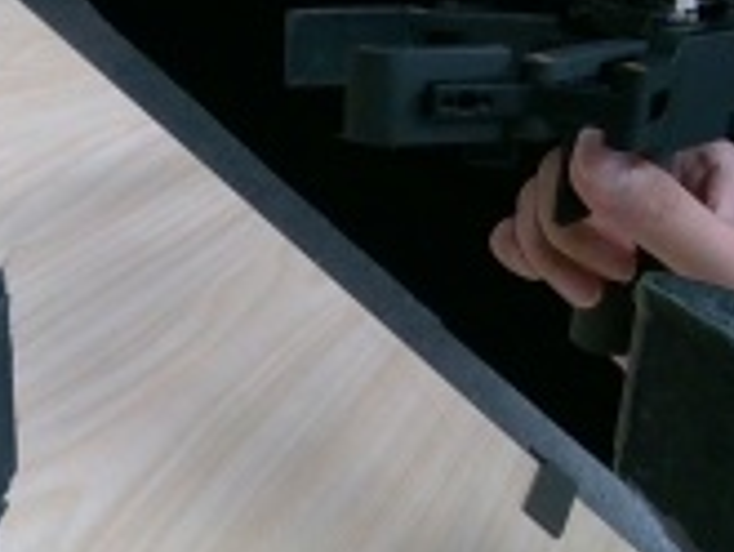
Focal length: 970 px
What's farther from the viewpoint: the surface at <407, 429> or the surface at <117, 322>? Answer: surface at <407, 429>
what is distance between the surface at <153, 135> and the surface at <407, 429>
Give it in cm. Answer: 20.2
Identify the one closer to the camera: the surface at <20, 238> or the surface at <153, 135>. Answer: surface at <20, 238>
What's the camera's distance to the surface at <629, 11>? Give it in cm. Answer: 29.0
